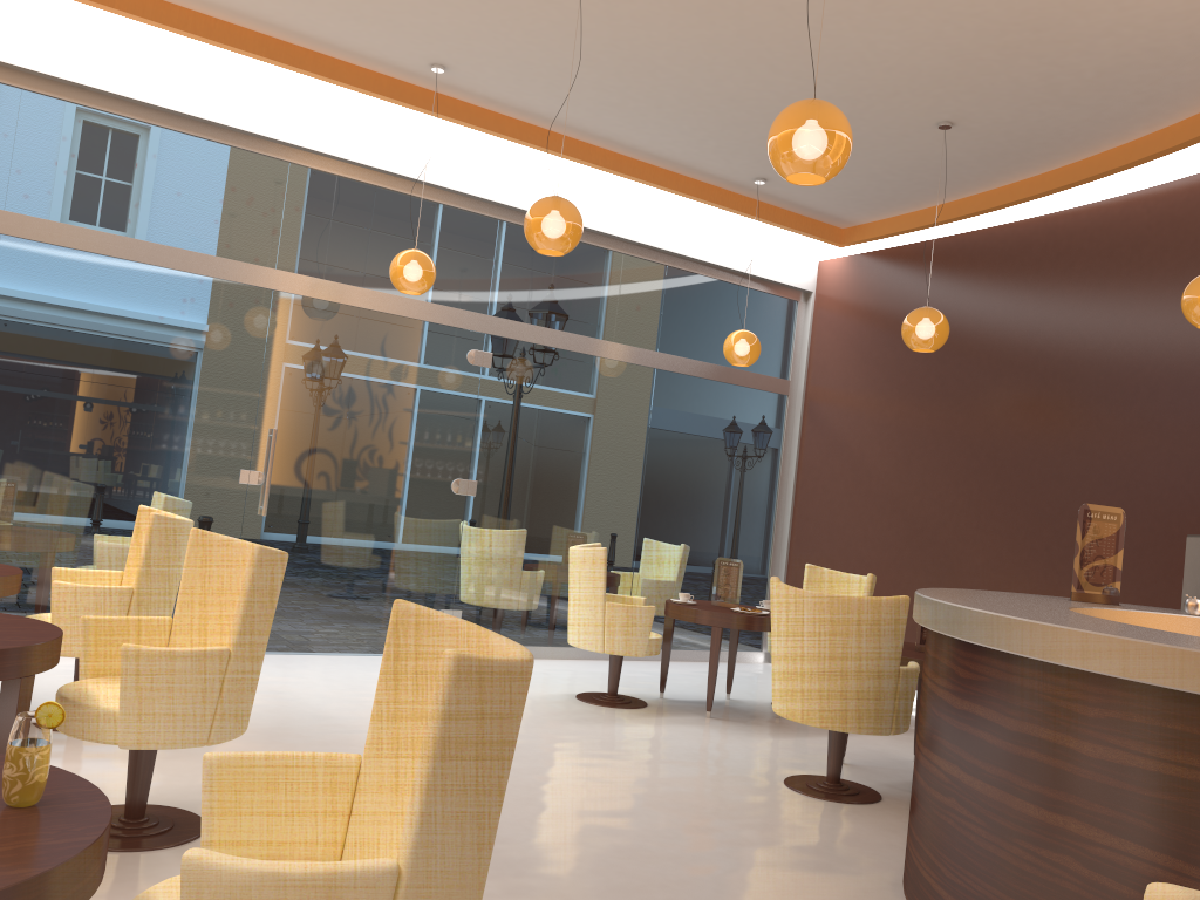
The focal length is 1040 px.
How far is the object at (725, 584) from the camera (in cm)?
716.6
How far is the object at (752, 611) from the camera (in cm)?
690.3
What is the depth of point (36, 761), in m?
1.685
